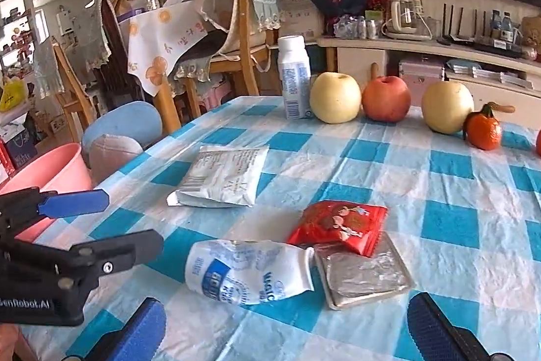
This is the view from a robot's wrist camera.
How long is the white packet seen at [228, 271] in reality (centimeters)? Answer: Approximately 8.7 cm
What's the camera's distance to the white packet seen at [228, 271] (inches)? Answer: Approximately 8.3 in
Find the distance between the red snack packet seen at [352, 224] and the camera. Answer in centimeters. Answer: Approximately 23.2 cm
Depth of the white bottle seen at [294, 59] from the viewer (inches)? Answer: Approximately 16.2 in
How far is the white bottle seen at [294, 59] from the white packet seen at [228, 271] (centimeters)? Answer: Approximately 34.3 cm
